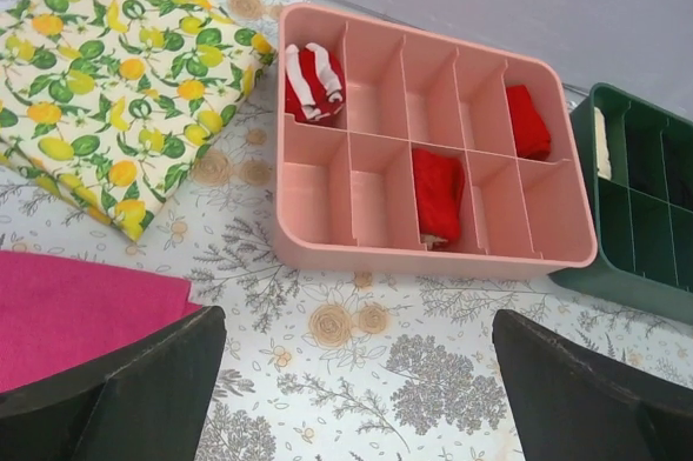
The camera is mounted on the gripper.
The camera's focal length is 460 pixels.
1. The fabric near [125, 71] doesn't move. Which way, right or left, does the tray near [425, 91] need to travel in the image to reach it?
left
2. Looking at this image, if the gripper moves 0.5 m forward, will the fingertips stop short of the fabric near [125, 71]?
no
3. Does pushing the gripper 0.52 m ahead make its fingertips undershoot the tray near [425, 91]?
no
